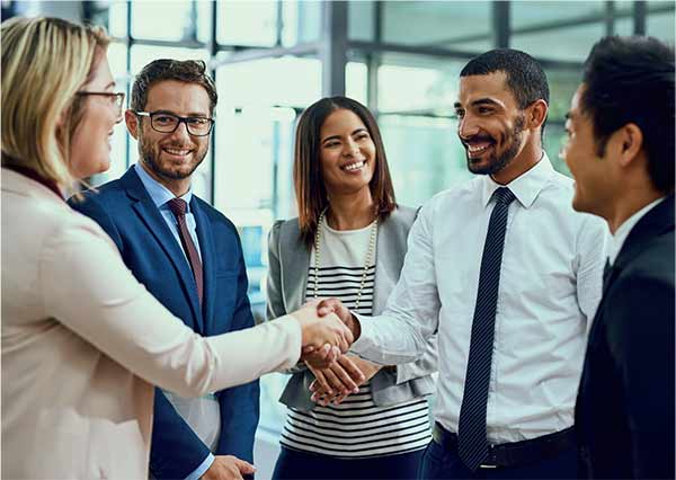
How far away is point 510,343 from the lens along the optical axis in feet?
7.09

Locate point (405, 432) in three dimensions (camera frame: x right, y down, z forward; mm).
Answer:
(183, 526, 2656)

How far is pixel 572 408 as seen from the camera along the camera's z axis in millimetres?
2084

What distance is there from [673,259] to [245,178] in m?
5.67

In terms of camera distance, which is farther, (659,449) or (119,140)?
(119,140)

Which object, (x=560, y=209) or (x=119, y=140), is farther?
(x=119, y=140)

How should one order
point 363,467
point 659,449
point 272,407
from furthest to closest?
point 272,407
point 363,467
point 659,449

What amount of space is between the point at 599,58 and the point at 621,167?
0.20 metres

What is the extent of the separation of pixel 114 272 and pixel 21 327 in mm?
180

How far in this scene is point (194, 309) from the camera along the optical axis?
2322 millimetres

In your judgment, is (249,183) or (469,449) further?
(249,183)

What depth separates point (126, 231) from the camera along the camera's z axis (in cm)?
227

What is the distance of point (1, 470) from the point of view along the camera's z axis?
1.63 meters

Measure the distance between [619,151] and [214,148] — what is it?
577 cm

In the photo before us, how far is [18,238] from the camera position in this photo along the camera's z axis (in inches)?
61.0

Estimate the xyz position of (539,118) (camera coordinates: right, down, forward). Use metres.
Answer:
(0.49, -0.29, 2.34)

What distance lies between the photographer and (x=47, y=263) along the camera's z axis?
1533 millimetres

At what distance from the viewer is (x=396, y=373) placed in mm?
2662

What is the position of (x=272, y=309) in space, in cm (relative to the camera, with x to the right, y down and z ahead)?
(-19, 20, 284)

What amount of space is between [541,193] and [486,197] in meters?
0.13

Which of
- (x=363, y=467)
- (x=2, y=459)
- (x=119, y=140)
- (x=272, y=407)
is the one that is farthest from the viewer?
(x=119, y=140)

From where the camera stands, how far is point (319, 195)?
2863 mm

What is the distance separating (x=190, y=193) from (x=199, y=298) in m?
0.30
